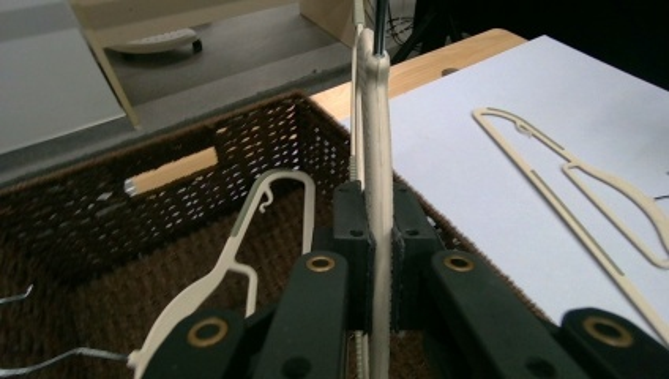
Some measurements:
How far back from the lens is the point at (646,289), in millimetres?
332 millimetres

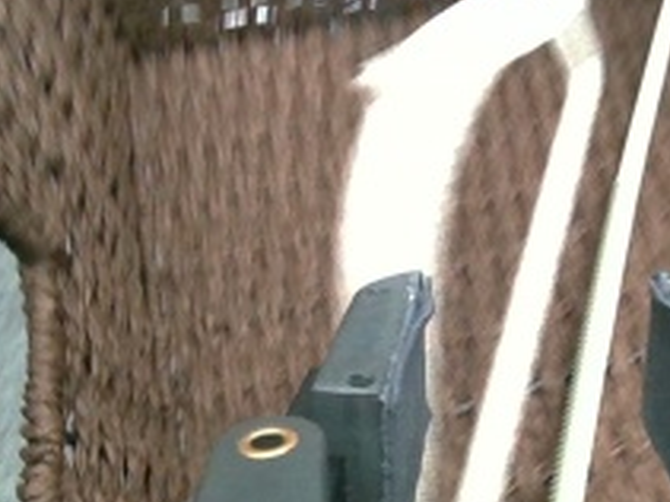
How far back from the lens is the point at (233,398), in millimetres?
223 millimetres

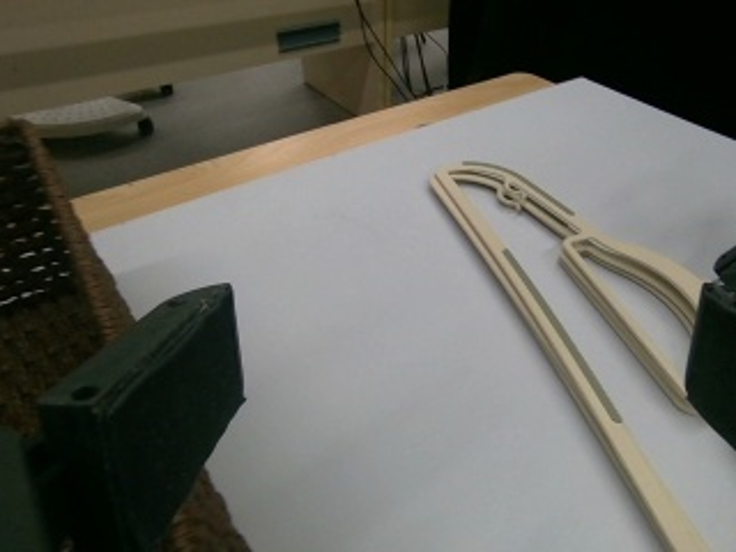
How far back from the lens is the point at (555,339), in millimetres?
310 millimetres

